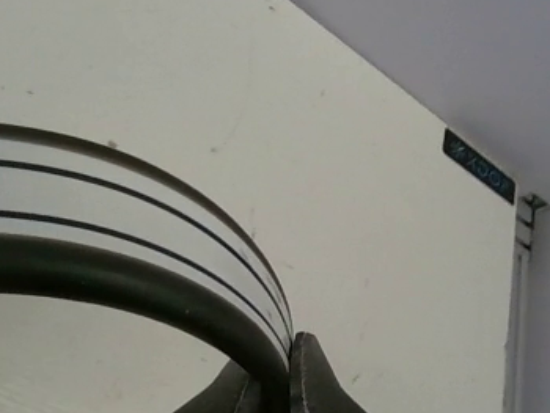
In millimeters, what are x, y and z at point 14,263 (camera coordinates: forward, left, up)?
(79, 33, -7)

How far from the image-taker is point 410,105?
1.954ft

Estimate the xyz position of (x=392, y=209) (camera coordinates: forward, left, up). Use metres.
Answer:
(0.529, -0.101, -0.003)

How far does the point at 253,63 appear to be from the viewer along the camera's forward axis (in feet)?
1.640

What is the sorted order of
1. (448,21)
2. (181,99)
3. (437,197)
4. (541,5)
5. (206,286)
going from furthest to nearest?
(437,197) → (448,21) → (541,5) → (181,99) → (206,286)

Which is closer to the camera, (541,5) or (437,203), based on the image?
(541,5)

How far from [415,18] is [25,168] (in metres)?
0.499

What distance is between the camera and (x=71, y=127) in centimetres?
39.4

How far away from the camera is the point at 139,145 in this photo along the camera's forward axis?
41.6cm

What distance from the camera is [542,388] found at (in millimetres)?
569

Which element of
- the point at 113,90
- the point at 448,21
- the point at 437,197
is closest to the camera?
the point at 113,90

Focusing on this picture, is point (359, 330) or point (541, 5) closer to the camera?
point (359, 330)

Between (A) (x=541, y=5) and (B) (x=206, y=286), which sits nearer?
(B) (x=206, y=286)

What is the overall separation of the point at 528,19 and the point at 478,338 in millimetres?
272

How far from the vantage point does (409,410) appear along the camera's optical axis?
0.459 metres

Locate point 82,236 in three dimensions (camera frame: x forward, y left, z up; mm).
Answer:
(86, 26, -4)

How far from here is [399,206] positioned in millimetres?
537

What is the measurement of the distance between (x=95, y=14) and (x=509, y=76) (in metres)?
0.355

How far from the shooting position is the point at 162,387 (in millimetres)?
362

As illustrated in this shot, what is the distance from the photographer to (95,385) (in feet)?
1.123

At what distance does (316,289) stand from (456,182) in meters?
0.220

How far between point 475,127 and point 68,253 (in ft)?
1.937

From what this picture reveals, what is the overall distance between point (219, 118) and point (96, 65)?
9.0 centimetres
